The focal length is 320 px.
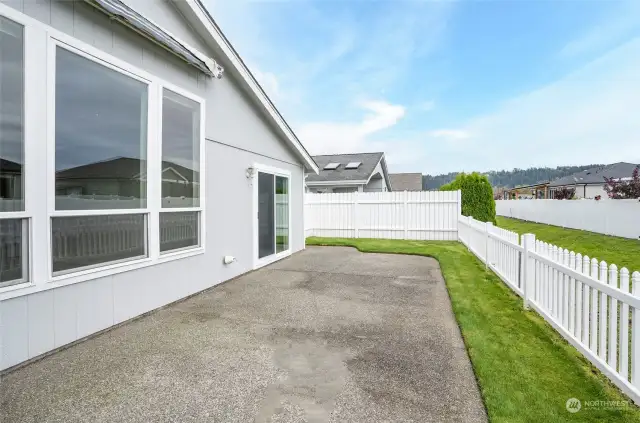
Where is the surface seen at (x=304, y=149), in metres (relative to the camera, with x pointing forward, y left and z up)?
(10.06, 0.48, 1.94)

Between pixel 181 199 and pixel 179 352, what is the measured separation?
8.65 ft

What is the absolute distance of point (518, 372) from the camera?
111 inches

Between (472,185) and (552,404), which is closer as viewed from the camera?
(552,404)

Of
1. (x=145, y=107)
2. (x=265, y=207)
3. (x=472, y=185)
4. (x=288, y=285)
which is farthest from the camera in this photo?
(x=472, y=185)

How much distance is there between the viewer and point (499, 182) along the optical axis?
77938 millimetres

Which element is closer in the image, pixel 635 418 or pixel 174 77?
pixel 635 418

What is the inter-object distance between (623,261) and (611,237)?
18.7 ft

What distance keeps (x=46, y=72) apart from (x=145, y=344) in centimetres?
299

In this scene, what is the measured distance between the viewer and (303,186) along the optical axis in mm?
11086

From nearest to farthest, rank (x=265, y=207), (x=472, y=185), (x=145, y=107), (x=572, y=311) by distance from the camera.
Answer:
(x=572, y=311)
(x=145, y=107)
(x=265, y=207)
(x=472, y=185)

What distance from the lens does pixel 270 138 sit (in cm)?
848

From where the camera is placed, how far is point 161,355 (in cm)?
326

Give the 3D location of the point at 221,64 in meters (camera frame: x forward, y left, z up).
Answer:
(6.38, 1.95, 2.91)

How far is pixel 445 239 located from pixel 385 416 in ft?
38.1

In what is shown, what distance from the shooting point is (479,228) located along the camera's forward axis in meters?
8.16

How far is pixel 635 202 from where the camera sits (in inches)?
443

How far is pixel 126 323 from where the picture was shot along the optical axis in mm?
4129

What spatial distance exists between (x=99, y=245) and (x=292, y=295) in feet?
9.50

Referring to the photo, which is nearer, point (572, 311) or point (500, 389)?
point (500, 389)

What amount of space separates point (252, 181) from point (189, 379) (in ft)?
16.8

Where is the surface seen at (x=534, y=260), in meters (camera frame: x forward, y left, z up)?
(4.52, -3.01, -0.69)

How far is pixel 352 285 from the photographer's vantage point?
6160 mm
